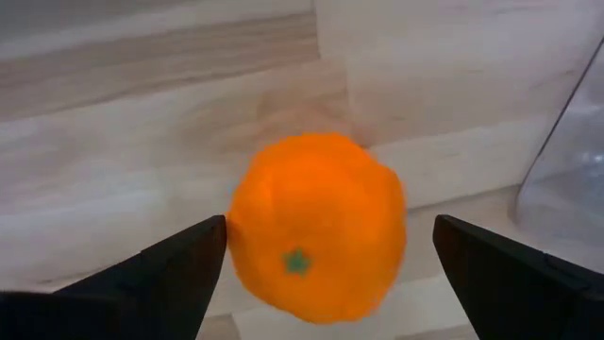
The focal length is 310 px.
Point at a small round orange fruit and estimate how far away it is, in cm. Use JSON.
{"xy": [315, 218], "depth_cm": 10.3}
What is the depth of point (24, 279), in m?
0.166
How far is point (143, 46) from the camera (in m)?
0.125
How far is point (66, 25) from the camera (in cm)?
12.1
